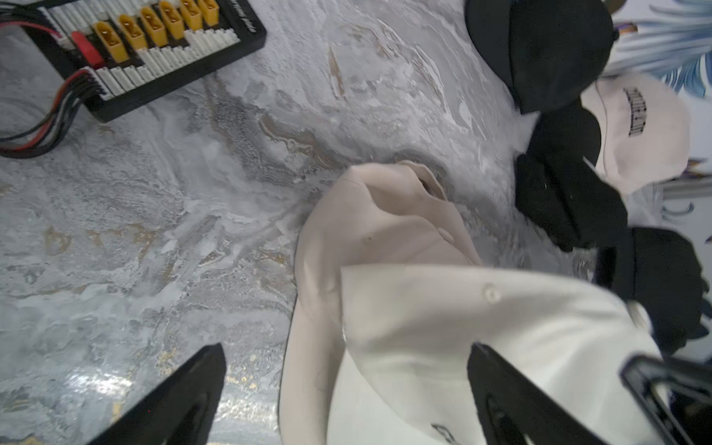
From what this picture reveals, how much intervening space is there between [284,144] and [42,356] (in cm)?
20.5

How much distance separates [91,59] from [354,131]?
0.659 ft

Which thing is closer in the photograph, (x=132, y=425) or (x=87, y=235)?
(x=132, y=425)

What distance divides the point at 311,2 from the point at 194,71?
0.14 metres

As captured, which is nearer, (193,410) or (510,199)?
(193,410)

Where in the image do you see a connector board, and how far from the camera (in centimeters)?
[150,38], 17.9 centimeters

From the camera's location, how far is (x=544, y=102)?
0.39m

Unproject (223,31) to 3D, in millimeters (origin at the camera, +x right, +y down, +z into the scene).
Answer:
(-105, -140, 200)

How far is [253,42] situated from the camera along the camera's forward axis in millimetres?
211

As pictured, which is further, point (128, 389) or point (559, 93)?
point (559, 93)

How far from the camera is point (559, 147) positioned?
0.40 m

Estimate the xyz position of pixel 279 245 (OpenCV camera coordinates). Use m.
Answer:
(-0.066, 0.018, 0.229)

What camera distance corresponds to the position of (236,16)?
20.4 cm

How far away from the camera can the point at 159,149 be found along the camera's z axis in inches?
7.50

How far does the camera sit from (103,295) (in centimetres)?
17.4

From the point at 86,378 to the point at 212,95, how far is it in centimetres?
20.1

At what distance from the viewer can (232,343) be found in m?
0.21

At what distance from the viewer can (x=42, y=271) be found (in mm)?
161
